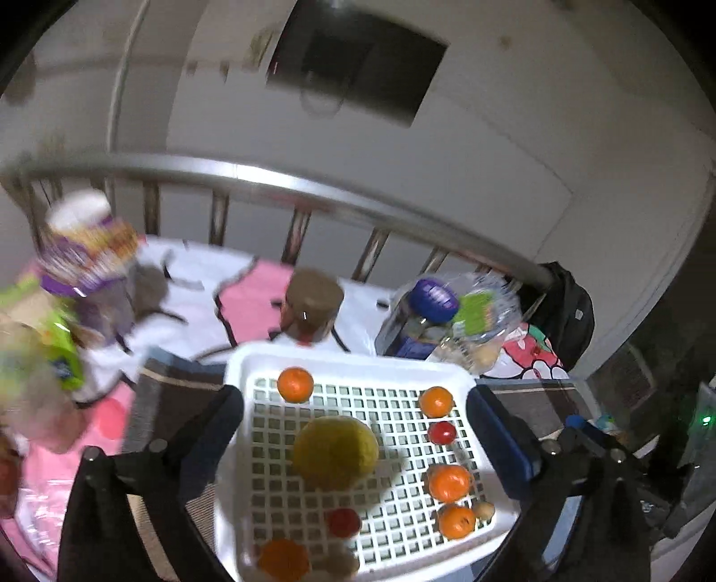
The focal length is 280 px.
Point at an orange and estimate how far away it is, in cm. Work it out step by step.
Location: (296, 384)
Opposite edges: (276, 383), (313, 387)
Apparent size = √((313 - 276)² + (387 - 383)²) = 37 px
Actual size ≈ 3.7 cm
Depth = focal length × actual size / apparent size = 280 × 3.7 / 37 = 28.0 cm
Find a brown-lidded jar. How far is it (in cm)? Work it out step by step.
Location: (313, 309)
Opposite edges: (284, 296), (336, 317)
Apparent size = √((336 - 284)² + (317 - 296)²) = 56 px
Actual size ≈ 6.7 cm
Depth = focal length × actual size / apparent size = 280 × 6.7 / 56 = 33.5 cm
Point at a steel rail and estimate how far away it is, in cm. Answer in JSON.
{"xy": [313, 189], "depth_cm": 40.1}
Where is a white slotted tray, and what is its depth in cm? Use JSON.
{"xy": [339, 361], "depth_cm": 30.1}
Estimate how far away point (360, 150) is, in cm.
126.8
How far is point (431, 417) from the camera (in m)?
0.30
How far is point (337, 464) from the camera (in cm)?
17.7
